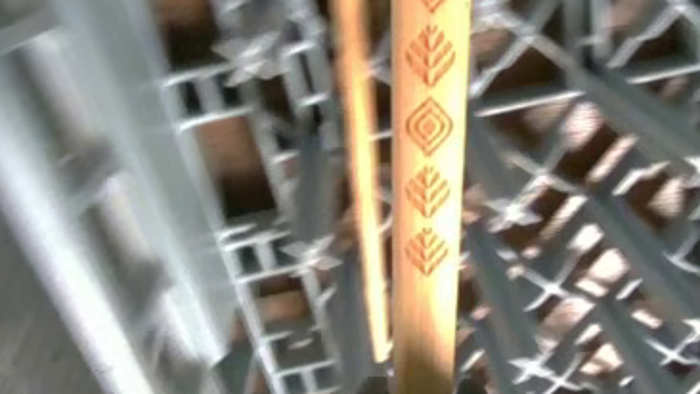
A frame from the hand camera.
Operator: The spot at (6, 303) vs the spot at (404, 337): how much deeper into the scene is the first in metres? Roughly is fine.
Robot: 0.18 m
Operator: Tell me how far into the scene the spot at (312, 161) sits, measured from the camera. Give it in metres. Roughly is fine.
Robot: 0.20 m
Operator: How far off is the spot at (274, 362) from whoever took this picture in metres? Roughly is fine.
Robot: 0.27 m
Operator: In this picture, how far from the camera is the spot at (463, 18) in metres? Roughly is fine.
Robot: 0.07 m
